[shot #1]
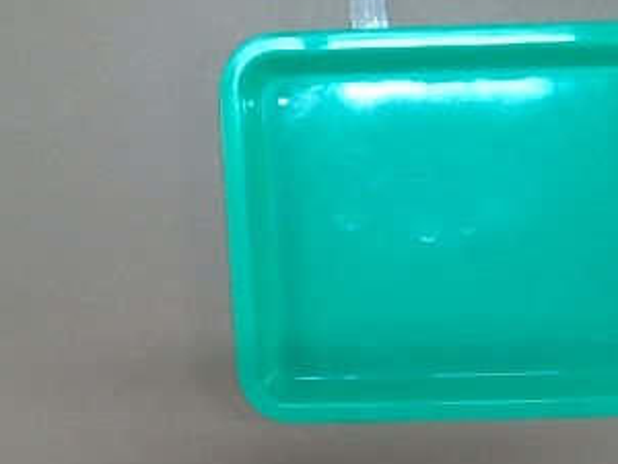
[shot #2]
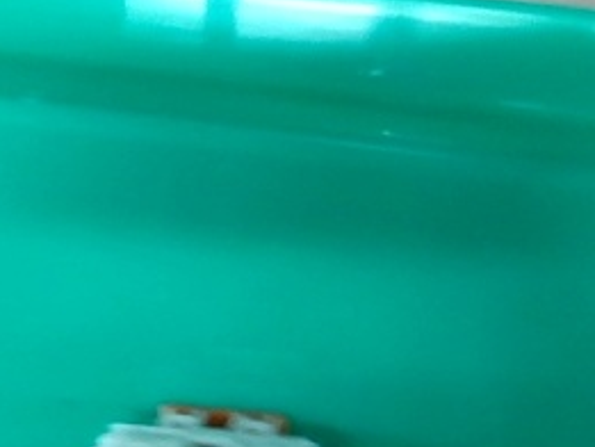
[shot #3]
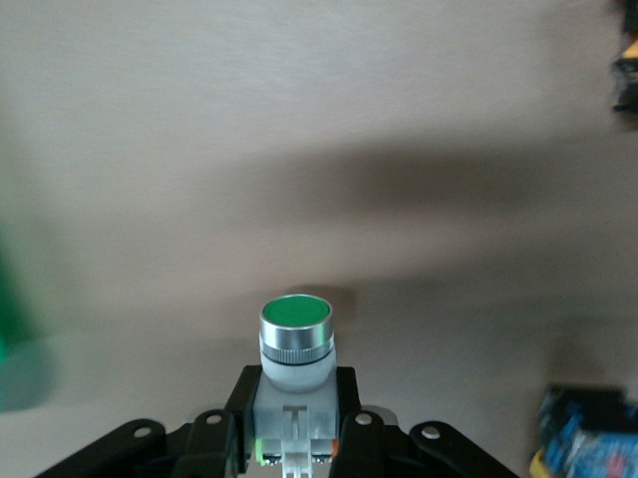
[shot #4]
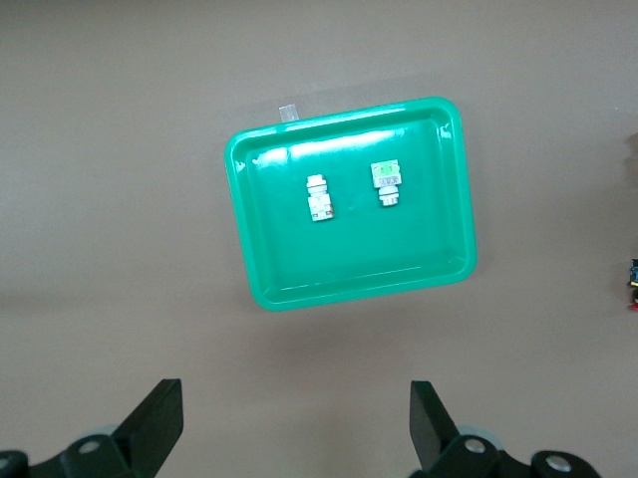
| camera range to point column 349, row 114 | 53.8 cm |
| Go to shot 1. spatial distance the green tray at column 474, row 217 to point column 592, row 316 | 11.2 cm |
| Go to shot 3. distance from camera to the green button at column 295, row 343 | 13.6 cm |
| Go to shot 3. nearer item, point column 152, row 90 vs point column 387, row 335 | Point column 152, row 90 |
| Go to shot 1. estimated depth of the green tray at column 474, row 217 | 56.3 cm |
